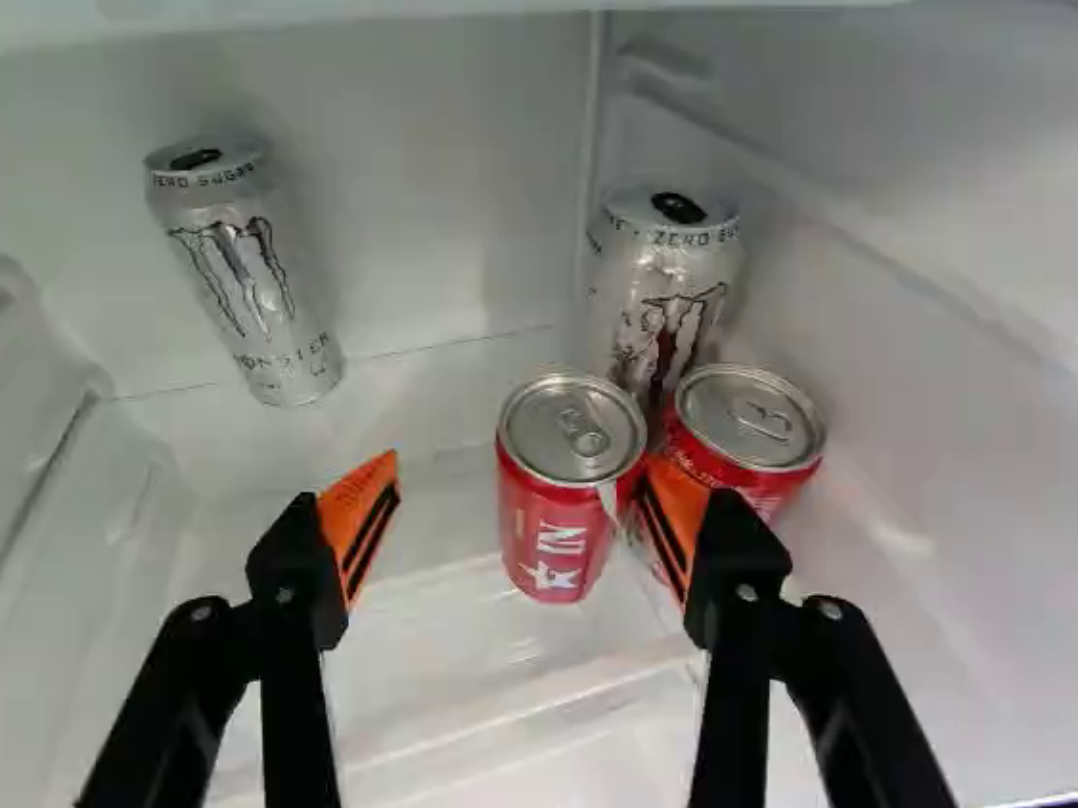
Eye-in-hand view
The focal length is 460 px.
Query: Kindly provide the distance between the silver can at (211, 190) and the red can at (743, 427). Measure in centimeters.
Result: ~25.5 cm
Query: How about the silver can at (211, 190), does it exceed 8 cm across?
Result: no
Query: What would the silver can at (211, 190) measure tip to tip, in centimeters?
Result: ~15.9 cm
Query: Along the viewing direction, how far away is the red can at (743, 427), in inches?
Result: ~6.8 in
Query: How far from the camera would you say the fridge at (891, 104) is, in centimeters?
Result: ~13.7 cm
